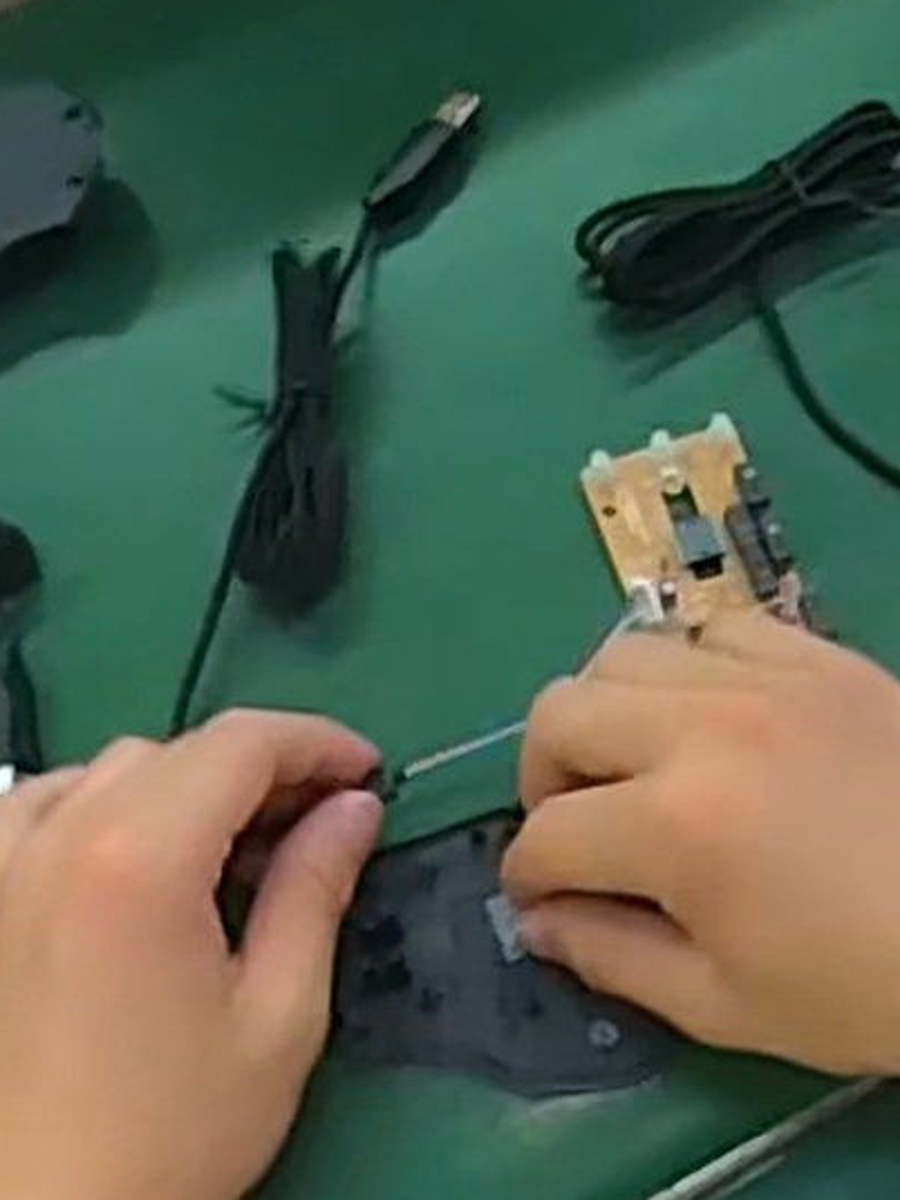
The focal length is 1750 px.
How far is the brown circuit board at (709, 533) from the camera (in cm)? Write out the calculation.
Opposite edges: (726, 413), (808, 628)
Actual size ~ 6.2 cm
Size in the image = sqrt((808 - 726)**2 + (628 - 413)**2) = 230 px
Distance = focal length * actual size / size in the image = 1750 * 6.2 / 230 = 47.2 cm
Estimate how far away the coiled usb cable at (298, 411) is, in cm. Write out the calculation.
Opposite edges: (472, 92), (173, 734)
Actual size ~ 19.7 cm
Size in the image = sqrt((472 - 173)**2 + (734 - 92)**2) = 708 px
Distance = focal length * actual size / size in the image = 1750 * 19.7 / 708 = 48.7 cm
